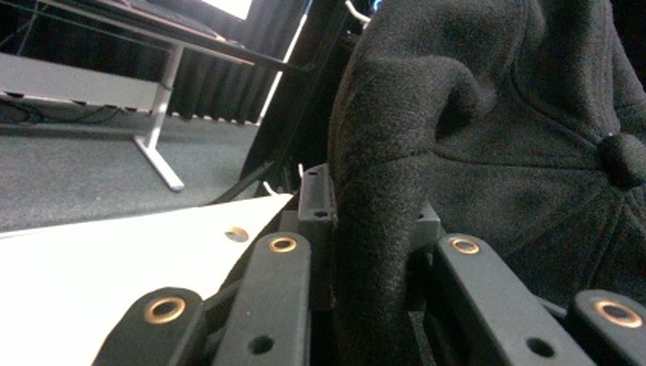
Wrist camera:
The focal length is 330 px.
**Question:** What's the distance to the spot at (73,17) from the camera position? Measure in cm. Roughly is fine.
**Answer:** Approximately 156 cm

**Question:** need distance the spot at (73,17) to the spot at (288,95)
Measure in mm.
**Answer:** Approximately 1089 mm

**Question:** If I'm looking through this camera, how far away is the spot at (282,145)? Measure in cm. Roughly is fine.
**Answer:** Approximately 160 cm

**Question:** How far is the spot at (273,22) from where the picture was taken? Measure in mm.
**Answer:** Approximately 2141 mm

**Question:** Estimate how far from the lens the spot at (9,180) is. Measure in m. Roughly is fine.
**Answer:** Approximately 1.22 m

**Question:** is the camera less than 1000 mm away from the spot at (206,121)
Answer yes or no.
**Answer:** No

